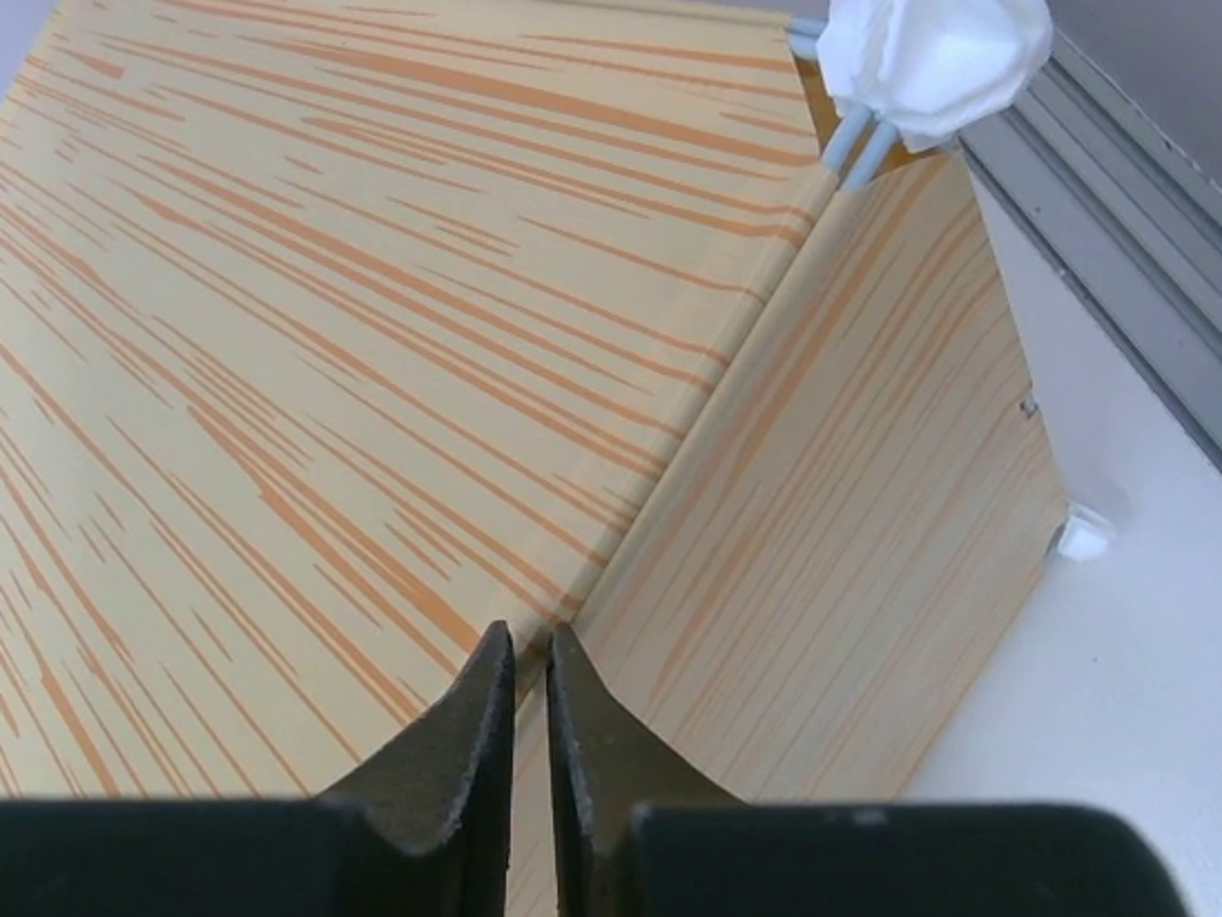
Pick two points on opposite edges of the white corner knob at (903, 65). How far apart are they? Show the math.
Actual size ≈ 3.2 cm
Endpoints: (821, 65), (1040, 65)
Size in the image = 1040 - 821 = 219 px
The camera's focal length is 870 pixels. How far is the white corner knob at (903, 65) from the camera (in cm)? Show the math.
Depth = focal length · actual size / size in the image = 870 · 3.2 / 219 = 12.7 cm
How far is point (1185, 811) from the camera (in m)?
0.343
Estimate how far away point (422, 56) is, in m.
0.220
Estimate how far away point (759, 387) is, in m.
0.155
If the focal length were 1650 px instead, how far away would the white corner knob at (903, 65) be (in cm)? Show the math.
Depth = focal length · actual size / size in the image = 1650 · 3.2 / 219 = 24.1 cm
